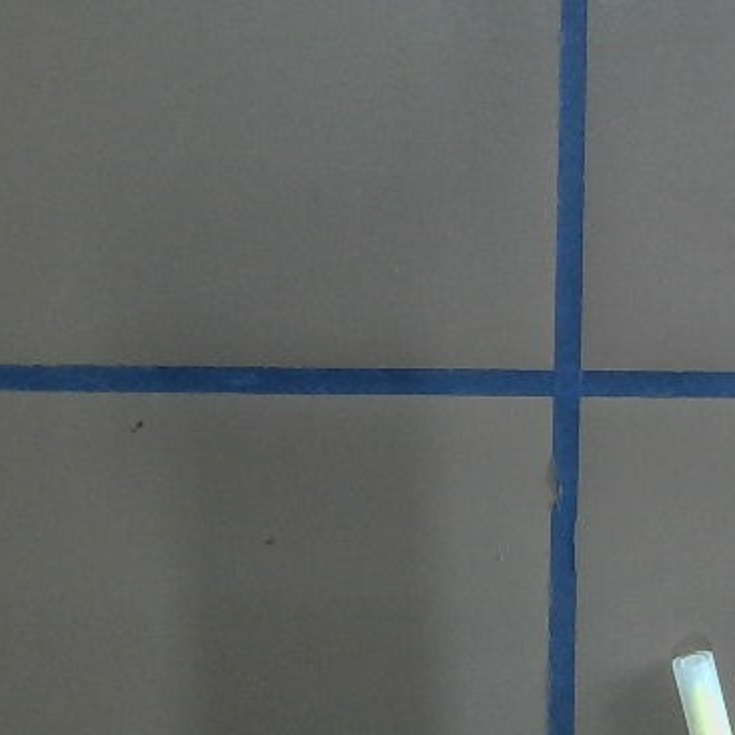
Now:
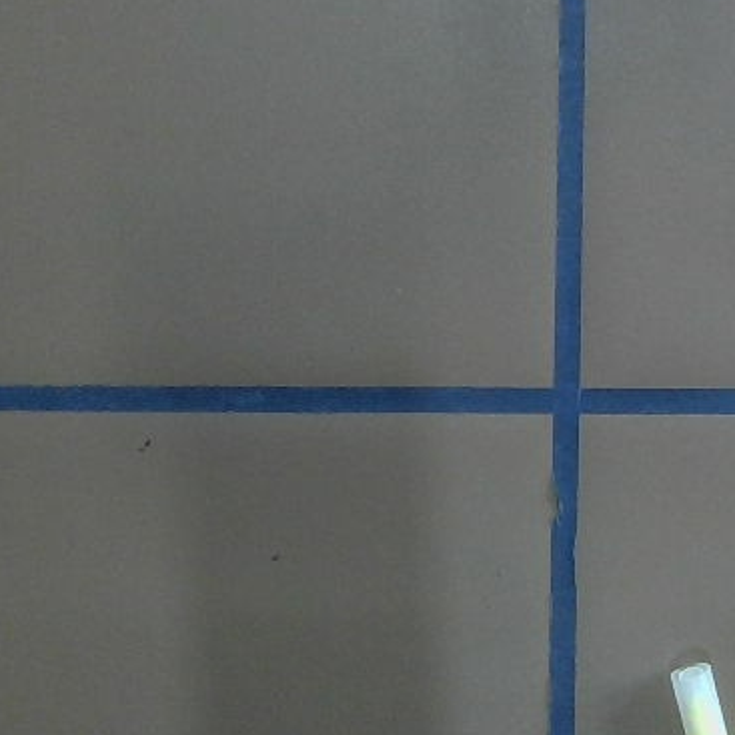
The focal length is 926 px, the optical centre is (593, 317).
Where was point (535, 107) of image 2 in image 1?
[536, 82]
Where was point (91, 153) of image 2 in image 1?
[80, 127]
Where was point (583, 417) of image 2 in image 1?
[584, 400]
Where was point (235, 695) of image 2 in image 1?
[228, 681]
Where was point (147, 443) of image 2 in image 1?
[138, 424]
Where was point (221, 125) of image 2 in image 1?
[214, 99]
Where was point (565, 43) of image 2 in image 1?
[567, 16]
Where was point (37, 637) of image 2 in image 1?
[26, 622]
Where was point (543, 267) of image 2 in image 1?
[544, 246]
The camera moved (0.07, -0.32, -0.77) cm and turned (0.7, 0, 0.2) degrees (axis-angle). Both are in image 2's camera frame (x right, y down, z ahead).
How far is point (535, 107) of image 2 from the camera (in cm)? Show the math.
Match in image 1: (536, 82)
Lens distortion: small
Corrected for the turn = (536, 82) rotated by (-0.7, 0, -0.2) degrees = (535, 94)
Shift in y = 94 - 107 = -13 px
Pixels from centre = 94 - 317 = -223 px
Depth = (focal length * move down - pixels from centre * move ahead) / shift = (926 * (-0.32) - (-223) * (-0.77)) / (-13) = (-296.32 - 171.71) / (-13) = -468.03 / (-13) = 36.0 cm
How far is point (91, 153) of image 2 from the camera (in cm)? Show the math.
Match in image 1: (80, 127)
Lens distortion: small
Corrected for the turn = (80, 127) rotated by (-0.7, 0, -0.2) degrees = (81, 141)
Shift in y = 141 - 153 = -12 px
Pixels from centre = 141 - 317 = -176 px
Depth = (focal length * move down - pixels from centre * move ahead) / shift = (926 * (-0.32) - (-176) * (-0.77)) / (-12) = (-296.32 - 135.52) / (-12) = -431.84 / (-12) = 36.0 cm
